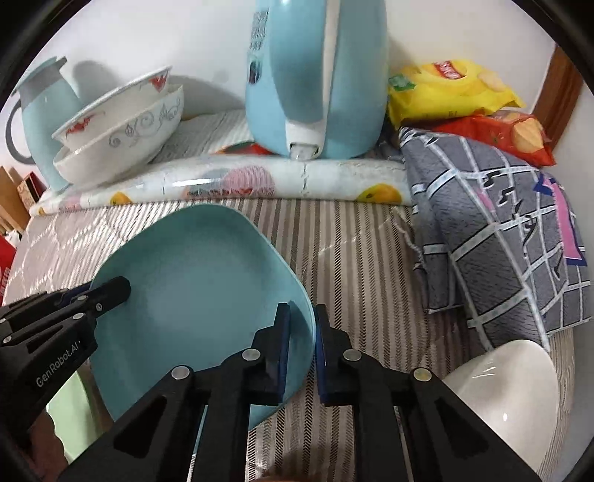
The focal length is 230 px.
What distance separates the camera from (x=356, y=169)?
0.165 m

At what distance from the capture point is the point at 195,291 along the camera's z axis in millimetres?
142

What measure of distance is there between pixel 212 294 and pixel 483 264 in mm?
170

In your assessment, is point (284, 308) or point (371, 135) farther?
point (371, 135)

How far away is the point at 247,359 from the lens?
0.240 feet

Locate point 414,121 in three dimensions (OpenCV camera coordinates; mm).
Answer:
(121, -143, 195)

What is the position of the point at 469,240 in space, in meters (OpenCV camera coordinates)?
(0.098, -0.008, 0.107)

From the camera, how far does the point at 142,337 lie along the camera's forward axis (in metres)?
0.127

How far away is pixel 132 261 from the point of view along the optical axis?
0.134 m

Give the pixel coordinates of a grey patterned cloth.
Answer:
(501,230)

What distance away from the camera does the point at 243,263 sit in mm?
150

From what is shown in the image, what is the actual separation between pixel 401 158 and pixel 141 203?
0.821 ft

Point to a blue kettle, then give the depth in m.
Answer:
[316,78], 0.097 m

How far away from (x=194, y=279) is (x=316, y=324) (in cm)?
9.4

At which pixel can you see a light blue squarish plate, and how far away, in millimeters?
(193,297), 141 millimeters

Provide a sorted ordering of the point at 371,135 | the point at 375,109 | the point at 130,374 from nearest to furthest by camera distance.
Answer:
the point at 130,374
the point at 375,109
the point at 371,135

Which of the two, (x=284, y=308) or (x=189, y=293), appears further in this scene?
(x=189, y=293)

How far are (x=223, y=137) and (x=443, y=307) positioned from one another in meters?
0.282

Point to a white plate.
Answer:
(509, 389)

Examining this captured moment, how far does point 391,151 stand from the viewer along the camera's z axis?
0.677 ft

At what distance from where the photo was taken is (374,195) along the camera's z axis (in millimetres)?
169
